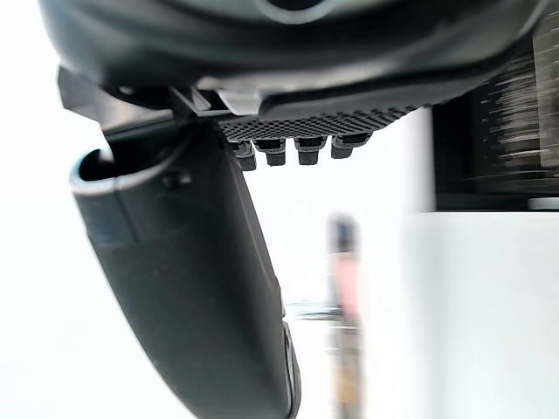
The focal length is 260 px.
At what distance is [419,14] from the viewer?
4.1 centimetres

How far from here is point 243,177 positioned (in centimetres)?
6.9

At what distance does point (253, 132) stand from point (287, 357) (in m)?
0.07

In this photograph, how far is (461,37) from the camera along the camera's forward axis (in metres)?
0.04

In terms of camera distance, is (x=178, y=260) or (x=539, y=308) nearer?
(x=178, y=260)

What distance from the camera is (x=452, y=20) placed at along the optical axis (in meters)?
0.04

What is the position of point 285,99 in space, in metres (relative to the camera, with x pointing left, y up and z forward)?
(0.000, 0.025, 0.057)

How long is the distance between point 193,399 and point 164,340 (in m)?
0.02

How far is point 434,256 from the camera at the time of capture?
1.013 ft

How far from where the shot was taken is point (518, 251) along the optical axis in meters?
0.33

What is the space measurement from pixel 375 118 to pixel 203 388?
0.09 m

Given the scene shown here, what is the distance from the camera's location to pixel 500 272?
12.92 inches

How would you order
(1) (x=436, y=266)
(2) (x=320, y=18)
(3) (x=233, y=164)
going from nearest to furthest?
(2) (x=320, y=18)
(3) (x=233, y=164)
(1) (x=436, y=266)

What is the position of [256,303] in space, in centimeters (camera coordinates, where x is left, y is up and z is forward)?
(0.7, -2.3, 6.8)

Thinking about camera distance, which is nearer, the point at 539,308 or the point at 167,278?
the point at 167,278

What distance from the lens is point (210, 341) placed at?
63 millimetres

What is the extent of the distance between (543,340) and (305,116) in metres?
0.45

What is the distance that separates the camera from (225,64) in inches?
1.82

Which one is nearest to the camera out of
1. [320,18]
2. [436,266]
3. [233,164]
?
[320,18]

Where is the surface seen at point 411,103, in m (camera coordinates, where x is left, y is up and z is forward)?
(-0.028, 0.025, 0.060)

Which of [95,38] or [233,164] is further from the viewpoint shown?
[233,164]

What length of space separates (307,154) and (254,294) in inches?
3.73

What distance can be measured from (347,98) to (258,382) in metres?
0.08
